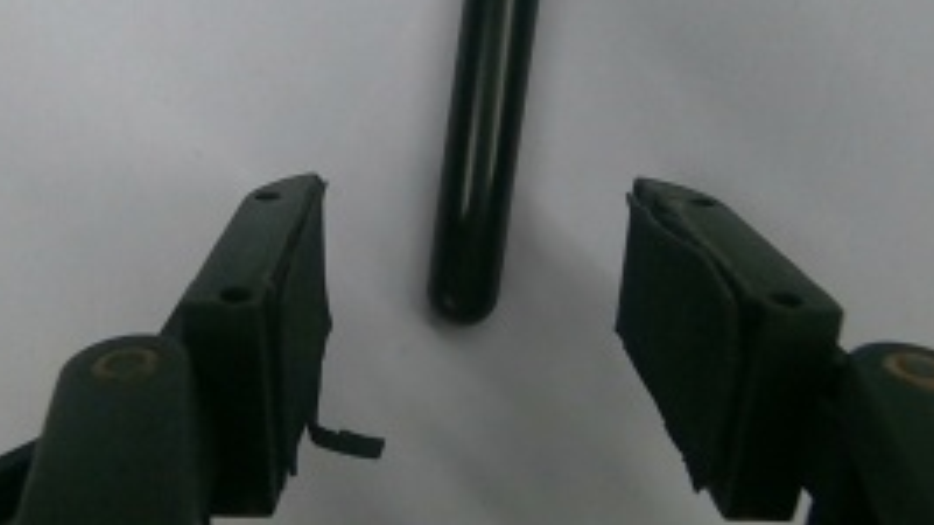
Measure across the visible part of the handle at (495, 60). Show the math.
Physical size ≈ 1.1 cm
Edge pixels: (460, 56), (529, 65)
Size in pixels = √((529 - 460)² + (65 - 56)²) = 70 px
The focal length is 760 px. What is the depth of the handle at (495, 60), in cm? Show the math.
Depth = focal length × physical size / size in pixels = 760 × 1.1 / 70 = 11.9 cm
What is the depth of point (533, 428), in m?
0.13
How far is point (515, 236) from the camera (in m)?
0.13
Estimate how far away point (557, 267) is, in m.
0.13
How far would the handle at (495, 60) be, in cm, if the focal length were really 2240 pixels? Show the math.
Depth = focal length × physical size / size in pixels = 2240 × 1.1 / 70 = 35.2 cm
